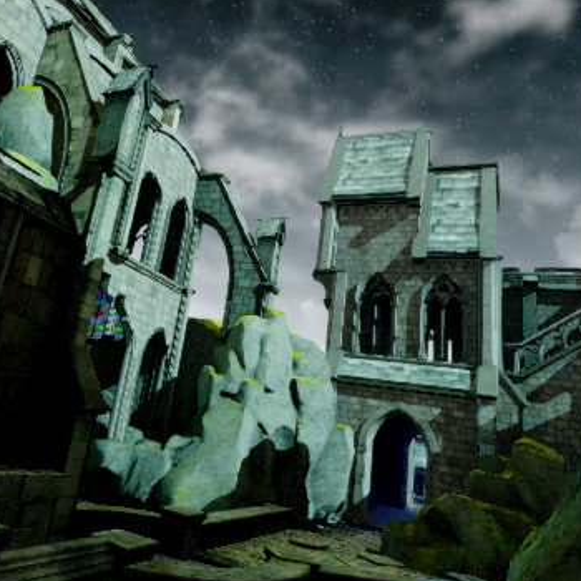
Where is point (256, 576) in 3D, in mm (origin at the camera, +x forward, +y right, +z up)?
(10002, -708, -4973)

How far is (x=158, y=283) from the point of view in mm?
24232

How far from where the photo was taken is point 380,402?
26557 millimetres

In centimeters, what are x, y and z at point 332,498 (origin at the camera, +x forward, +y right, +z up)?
(2331, 146, -832)

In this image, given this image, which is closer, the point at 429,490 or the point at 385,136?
the point at 429,490

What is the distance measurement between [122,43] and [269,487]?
21475 millimetres

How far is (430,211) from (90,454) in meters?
20.8

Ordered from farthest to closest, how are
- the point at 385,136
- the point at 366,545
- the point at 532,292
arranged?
the point at 385,136 > the point at 532,292 > the point at 366,545

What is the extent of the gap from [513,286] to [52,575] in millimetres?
26863

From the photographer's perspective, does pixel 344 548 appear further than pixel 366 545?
No

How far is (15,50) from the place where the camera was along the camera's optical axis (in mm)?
15755

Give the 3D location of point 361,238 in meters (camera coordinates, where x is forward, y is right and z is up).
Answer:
(29.84, 3.60, 3.01)

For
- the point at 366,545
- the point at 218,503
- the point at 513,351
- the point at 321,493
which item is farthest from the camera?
the point at 513,351

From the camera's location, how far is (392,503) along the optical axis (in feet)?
118

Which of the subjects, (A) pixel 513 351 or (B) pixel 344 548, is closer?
(B) pixel 344 548

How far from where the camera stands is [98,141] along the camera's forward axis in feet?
47.2

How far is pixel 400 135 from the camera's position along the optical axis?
32731 mm

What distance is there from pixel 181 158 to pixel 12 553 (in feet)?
71.3

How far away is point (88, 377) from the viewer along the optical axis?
12891 millimetres

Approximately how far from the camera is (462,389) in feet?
85.3

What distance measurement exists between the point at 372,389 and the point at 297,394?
4982 millimetres

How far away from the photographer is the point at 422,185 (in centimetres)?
2918

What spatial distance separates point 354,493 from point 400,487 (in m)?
11.0
